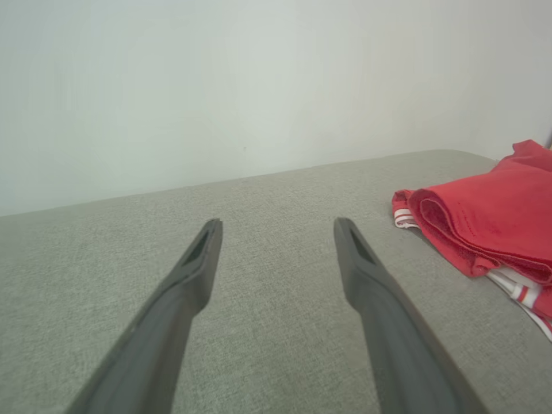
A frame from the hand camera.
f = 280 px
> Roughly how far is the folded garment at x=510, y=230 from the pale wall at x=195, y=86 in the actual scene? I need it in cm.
46.7 centimeters
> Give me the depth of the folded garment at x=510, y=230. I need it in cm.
23.1 centimeters
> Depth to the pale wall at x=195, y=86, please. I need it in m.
0.472 meters
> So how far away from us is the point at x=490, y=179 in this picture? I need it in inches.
10.8 inches
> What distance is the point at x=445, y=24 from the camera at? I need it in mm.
636 millimeters
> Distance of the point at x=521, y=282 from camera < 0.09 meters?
nope
